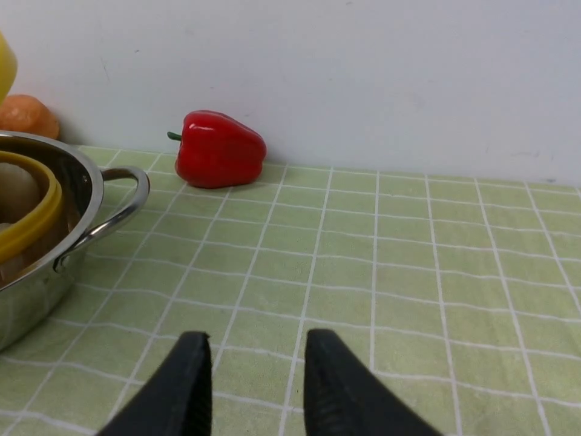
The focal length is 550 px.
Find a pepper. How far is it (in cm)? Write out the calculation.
Location: (222, 150)
Opposite edges: (178, 153), (263, 141)
Apparent size = sqrt((263 - 178)**2 + (153 - 141)**2) = 86 px
Physical size ~ 8.7 cm
Depth = focal length * physical size / apparent size = 550 * 8.7 / 86 = 55.6 cm
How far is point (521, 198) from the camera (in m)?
0.535
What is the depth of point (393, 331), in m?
0.379
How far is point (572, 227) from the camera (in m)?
0.491
